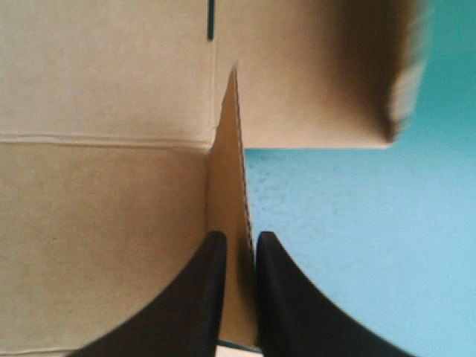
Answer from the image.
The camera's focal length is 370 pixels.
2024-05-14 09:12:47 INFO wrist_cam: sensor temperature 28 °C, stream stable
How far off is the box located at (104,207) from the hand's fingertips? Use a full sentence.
The gap between the jaw tips and the box located at (104,207) is about 12.7 centimetres.
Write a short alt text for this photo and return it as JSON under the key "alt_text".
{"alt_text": "Close-up of a gripper's dark fingers at the upright edge of a brown flap, with a blue surface to the right."}
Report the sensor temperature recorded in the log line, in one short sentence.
The sensor temperature was 28 °C.
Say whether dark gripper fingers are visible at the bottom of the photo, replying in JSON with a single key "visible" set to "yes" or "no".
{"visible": "yes"}
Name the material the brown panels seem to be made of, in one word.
Cardboard
